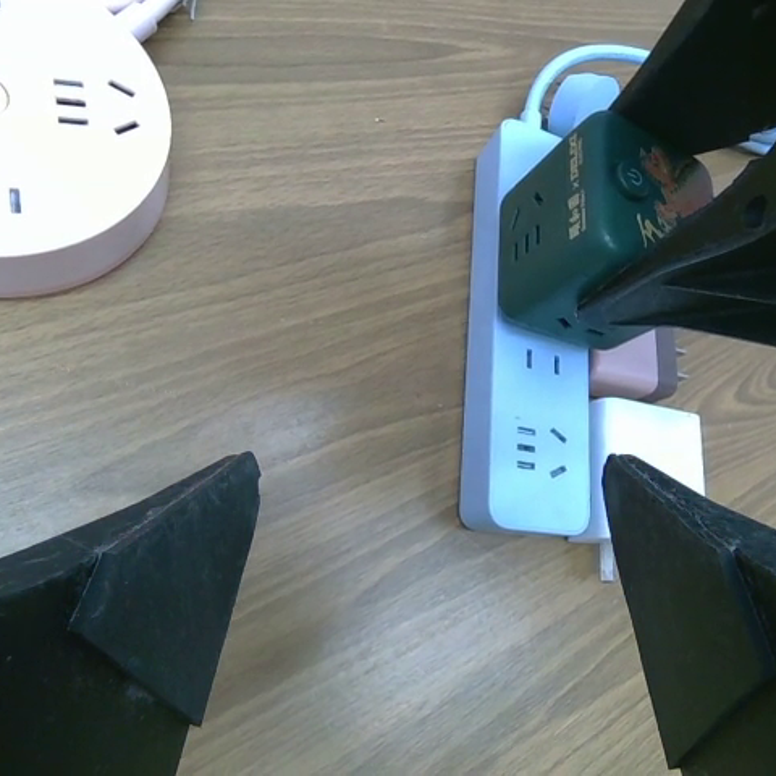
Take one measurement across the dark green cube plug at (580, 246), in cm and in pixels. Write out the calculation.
Physical span ~ 7.5 cm
Edges: (533, 331), (644, 132)
Span in pixels = sqrt((644 - 533)**2 + (331 - 132)**2) = 228 px
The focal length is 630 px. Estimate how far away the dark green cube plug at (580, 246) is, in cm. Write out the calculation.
Depth = focal length * physical span / span in pixels = 630 * 7.5 / 228 = 20.7 cm
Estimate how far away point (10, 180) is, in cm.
17.4
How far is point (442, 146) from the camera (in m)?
0.283
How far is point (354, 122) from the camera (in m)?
0.265
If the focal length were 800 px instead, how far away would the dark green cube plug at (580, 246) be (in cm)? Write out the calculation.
Depth = focal length * physical span / span in pixels = 800 * 7.5 / 228 = 26.3 cm
